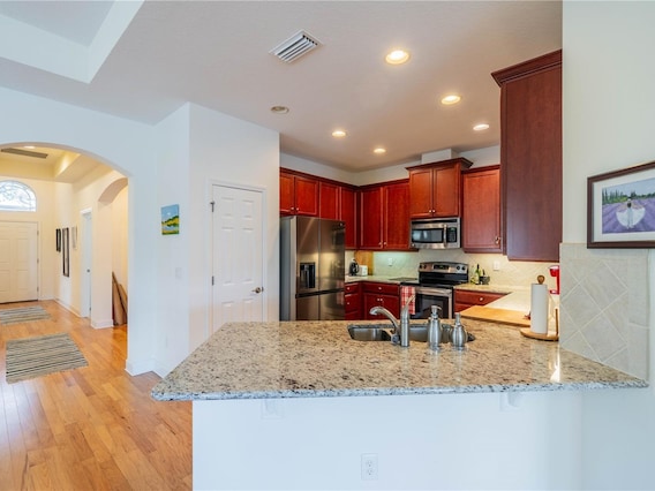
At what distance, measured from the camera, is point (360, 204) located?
5.40 metres

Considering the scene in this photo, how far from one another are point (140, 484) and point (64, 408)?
146cm

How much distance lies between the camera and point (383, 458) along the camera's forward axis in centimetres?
141

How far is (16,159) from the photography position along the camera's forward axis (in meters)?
6.66

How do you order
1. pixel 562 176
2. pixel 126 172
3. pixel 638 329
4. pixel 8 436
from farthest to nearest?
1. pixel 126 172
2. pixel 8 436
3. pixel 562 176
4. pixel 638 329

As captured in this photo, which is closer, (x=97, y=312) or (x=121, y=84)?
(x=121, y=84)

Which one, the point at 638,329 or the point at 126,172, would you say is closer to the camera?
the point at 638,329

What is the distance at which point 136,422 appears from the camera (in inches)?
102

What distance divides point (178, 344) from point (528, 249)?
3010 millimetres

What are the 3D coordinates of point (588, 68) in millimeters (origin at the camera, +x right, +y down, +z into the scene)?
(1074, -728, 1336)

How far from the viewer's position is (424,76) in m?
2.44

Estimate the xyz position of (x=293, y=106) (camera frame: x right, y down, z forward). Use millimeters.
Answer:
(-309, -1268, 3002)

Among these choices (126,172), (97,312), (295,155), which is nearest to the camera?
(126,172)

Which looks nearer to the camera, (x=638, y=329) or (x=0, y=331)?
(x=638, y=329)

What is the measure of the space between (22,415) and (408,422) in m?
3.17

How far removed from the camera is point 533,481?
144cm

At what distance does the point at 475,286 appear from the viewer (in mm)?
4045

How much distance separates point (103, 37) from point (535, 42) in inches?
113

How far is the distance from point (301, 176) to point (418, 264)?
223 centimetres

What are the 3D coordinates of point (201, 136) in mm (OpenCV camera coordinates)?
(-1164, -1006, 3050)

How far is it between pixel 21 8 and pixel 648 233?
356 cm

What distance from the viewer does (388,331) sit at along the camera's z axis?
1913 millimetres

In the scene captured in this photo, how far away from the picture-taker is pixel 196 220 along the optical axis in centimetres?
304
